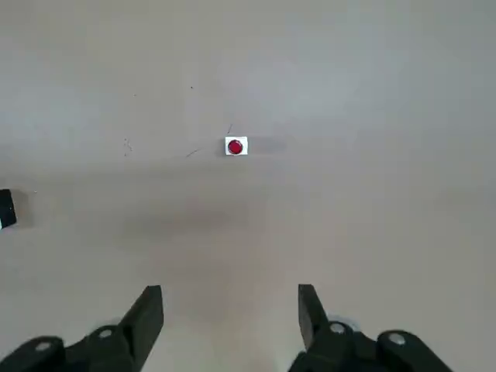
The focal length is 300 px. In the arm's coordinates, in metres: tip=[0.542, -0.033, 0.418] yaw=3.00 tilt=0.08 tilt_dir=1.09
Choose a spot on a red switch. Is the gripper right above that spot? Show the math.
Red switch: at (236, 146)
Where the gripper would land: (250, 174)
Error right in the picture ≈ -0.020 m
Error up in the picture ≈ 0.057 m
Picture right, in the arm's axes = (cos(yaw), sin(yaw)) = (cos(3.00), sin(3.00)) = (-0.990, 0.141)
Picture up, in the arm's axes = (-sin(yaw), cos(yaw)) = (-0.141, -0.990)
Move = error right · picture right + error up · picture up = -0.020 · (-0.990, 0.141) + 0.057 · (-0.141, -0.990) = (0.012, -0.059) m
Goal = tip + move = (0.542, -0.033) + (0.012, -0.059) = (0.554, -0.092) m
Distance to move = √(0.012² + (-0.059)²) = 0.060 m
Lined up (within 0.02 m)? 0.060 ≥ 0.02, so no
